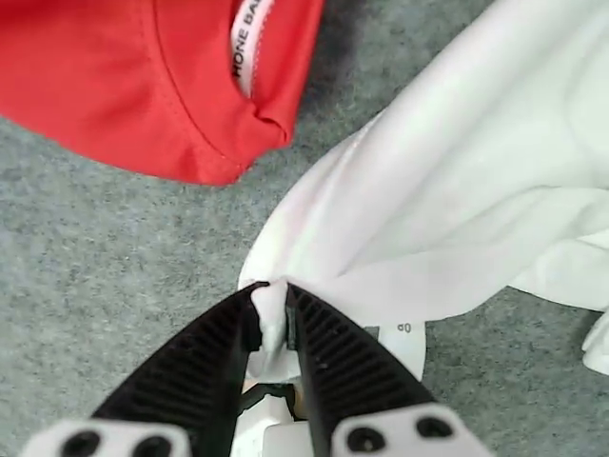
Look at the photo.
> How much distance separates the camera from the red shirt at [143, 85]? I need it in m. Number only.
0.126
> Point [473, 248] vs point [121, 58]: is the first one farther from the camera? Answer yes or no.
Yes.
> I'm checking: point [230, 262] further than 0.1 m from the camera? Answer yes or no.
Yes.
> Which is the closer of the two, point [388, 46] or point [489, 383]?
point [388, 46]
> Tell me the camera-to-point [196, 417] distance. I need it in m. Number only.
0.081
